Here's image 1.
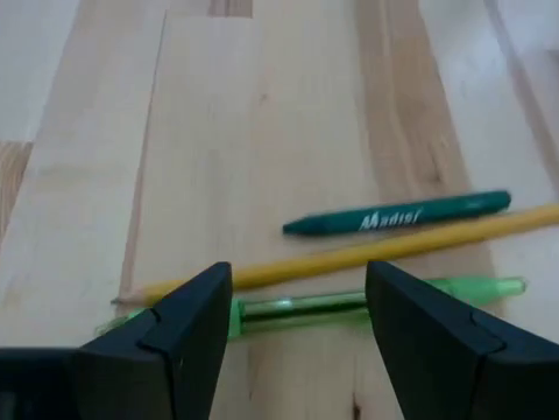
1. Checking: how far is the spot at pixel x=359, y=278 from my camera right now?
13.5 cm.
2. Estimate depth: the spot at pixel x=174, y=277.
13.0 cm.
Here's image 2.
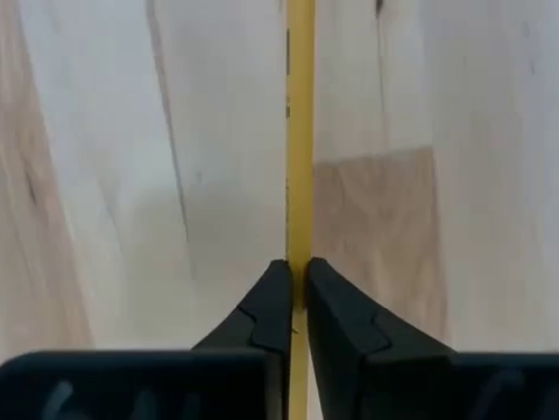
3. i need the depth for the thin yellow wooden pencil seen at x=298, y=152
9.8 cm.
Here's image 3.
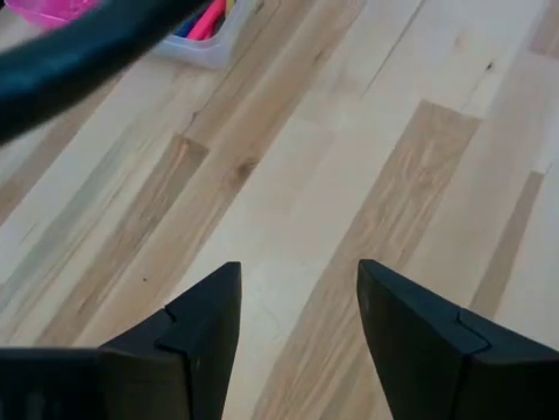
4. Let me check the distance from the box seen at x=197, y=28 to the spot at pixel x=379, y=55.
16.6 cm.
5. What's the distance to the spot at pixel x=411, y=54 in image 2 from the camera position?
12.6 cm.
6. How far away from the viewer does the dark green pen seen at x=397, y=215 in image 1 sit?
14.2 cm.
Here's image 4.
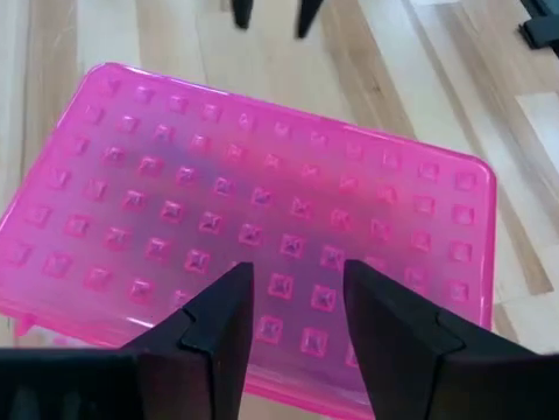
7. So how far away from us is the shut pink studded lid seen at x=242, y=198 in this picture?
16.0 cm.
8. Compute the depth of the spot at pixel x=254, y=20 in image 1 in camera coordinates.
19.3 cm.
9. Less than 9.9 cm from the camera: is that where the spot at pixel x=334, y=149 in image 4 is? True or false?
False.
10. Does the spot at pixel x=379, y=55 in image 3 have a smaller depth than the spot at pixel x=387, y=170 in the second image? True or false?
False.
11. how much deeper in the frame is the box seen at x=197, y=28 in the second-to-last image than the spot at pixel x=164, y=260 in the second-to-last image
6.0 cm.
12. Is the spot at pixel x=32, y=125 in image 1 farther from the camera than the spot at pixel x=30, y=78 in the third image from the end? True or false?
True.
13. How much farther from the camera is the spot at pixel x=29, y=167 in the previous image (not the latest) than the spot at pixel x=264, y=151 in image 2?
21.0 cm.
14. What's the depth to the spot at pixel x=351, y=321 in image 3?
24.9 cm.
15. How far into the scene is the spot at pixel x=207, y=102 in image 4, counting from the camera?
17.6 cm.
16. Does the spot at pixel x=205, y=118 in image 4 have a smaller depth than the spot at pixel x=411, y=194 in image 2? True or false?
False.
